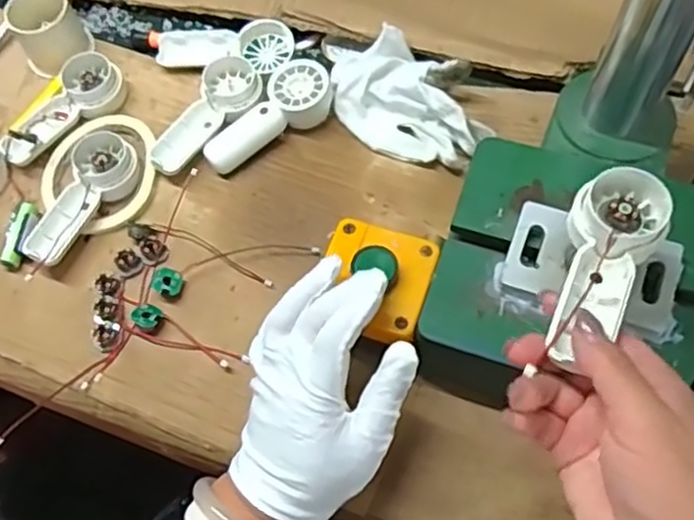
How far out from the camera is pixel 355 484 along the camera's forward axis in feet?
1.264

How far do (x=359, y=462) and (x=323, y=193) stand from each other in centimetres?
22.0

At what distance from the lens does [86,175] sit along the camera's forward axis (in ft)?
1.688

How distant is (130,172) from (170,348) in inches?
5.54

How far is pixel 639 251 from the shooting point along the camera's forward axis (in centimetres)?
36.0

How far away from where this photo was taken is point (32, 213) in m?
0.512

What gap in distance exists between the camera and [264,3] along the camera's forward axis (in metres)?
0.604

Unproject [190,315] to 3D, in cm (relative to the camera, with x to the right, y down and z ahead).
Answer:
(-11.1, 4.0, 49.0)

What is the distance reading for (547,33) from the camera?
0.566 metres

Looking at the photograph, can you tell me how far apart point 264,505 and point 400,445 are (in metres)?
0.096

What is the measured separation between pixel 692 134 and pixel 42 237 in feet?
1.605

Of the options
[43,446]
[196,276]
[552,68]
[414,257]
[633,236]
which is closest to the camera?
[633,236]

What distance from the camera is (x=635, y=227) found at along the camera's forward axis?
364 mm

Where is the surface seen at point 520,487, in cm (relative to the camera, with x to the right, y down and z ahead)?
(10.7, 14.1, 42.8)

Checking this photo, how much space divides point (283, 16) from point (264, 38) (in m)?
0.024

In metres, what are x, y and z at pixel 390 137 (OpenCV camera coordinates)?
(0.033, -0.093, 0.540)

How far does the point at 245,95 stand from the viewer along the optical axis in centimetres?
54.7

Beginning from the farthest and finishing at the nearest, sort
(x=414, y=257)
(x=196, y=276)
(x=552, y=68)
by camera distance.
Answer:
(x=552, y=68) > (x=196, y=276) > (x=414, y=257)

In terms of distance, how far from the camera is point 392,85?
54.5cm

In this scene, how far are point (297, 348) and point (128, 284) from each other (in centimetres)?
17.4

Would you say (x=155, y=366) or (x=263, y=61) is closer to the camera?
(x=155, y=366)

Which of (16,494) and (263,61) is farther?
(16,494)

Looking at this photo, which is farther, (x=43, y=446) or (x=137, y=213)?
(x=43, y=446)
